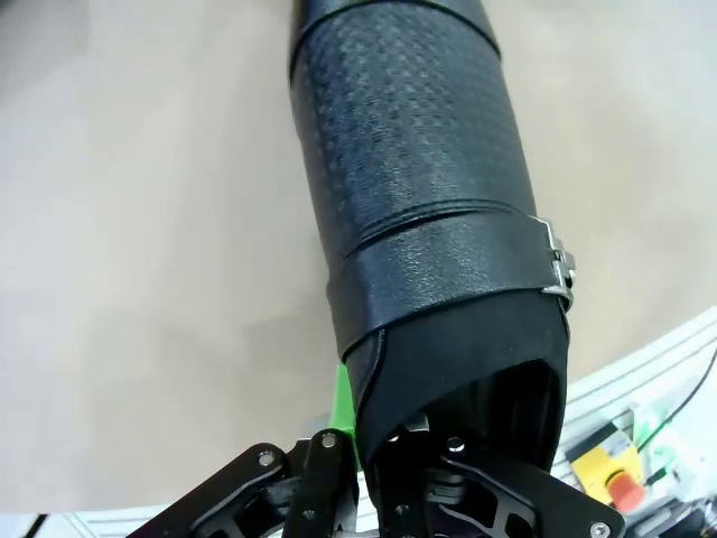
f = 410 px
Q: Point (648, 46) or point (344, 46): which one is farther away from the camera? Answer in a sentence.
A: The more distant is point (648, 46).
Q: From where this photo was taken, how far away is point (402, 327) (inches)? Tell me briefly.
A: Roughly 4 in from the viewpoint.
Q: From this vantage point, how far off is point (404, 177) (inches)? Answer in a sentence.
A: Point (404, 177) sits about 4 in away.
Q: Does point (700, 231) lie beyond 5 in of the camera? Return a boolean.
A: True
